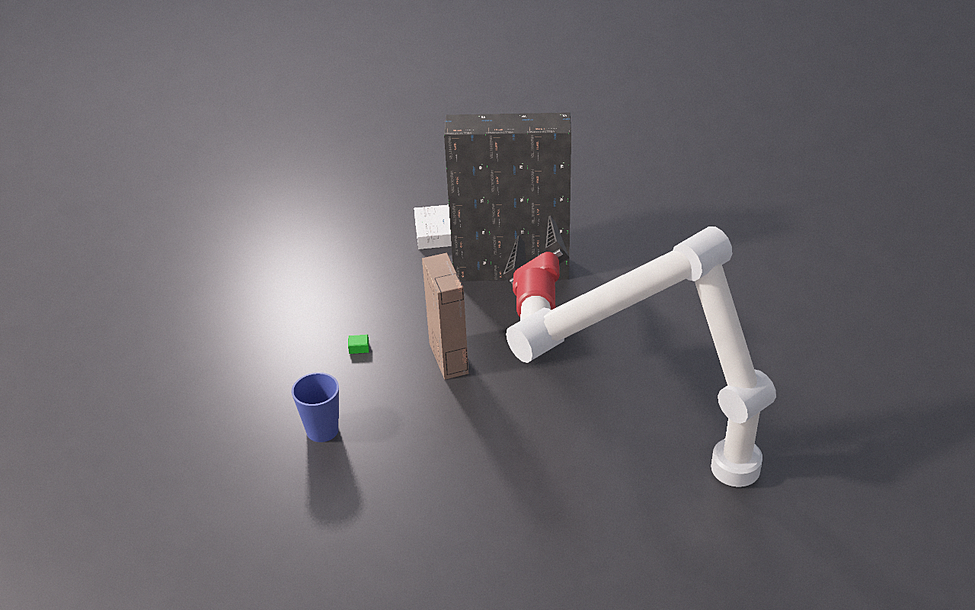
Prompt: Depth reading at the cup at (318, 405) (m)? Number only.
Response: 1.66

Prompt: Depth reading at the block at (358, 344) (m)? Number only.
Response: 1.85

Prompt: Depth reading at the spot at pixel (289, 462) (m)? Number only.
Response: 1.69

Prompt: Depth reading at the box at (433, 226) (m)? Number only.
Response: 2.07

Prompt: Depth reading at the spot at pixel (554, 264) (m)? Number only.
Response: 1.64

